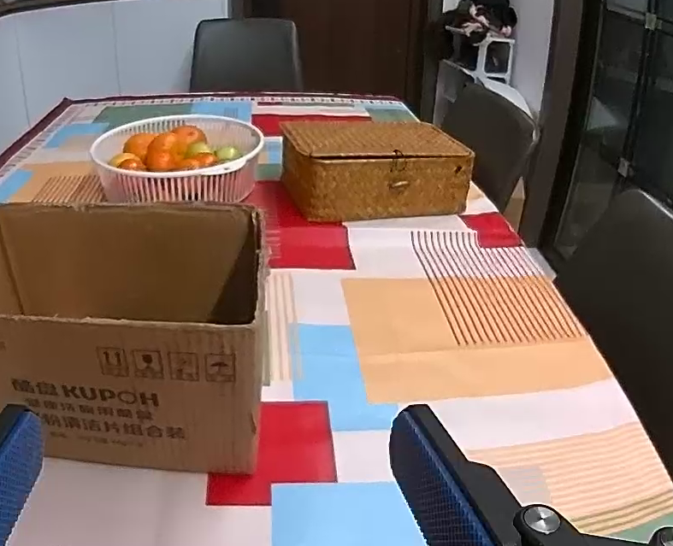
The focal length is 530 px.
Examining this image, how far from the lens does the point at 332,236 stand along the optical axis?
0.660 metres

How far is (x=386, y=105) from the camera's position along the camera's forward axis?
1263 mm

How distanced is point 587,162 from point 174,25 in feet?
5.644

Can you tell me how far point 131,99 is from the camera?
1221 millimetres

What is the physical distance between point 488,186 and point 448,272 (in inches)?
12.95

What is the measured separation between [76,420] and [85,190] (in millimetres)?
537

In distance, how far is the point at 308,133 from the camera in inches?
28.98

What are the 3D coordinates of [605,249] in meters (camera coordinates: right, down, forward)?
(0.389, -0.031, 0.686)

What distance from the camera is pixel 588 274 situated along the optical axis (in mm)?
697

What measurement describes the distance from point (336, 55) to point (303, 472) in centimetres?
245.4

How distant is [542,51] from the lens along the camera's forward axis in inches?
75.06

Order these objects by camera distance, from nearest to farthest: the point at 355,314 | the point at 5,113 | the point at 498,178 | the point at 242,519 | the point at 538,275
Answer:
the point at 242,519 < the point at 355,314 < the point at 538,275 < the point at 498,178 < the point at 5,113

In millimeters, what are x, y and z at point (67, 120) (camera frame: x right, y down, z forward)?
(-606, -359, 1065)

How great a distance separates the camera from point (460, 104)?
3.592ft

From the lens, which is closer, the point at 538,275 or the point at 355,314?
the point at 355,314

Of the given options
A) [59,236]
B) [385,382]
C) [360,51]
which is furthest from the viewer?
[360,51]

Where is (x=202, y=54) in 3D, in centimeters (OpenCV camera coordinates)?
(-44.9, -77.9, 171.1)

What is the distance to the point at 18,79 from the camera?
178.4 centimetres

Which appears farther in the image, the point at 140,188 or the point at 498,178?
the point at 498,178

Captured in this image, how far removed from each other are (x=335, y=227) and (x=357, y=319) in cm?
18.9

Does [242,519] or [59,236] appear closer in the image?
[242,519]

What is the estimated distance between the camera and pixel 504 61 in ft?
7.052

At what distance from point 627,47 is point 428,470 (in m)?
1.935
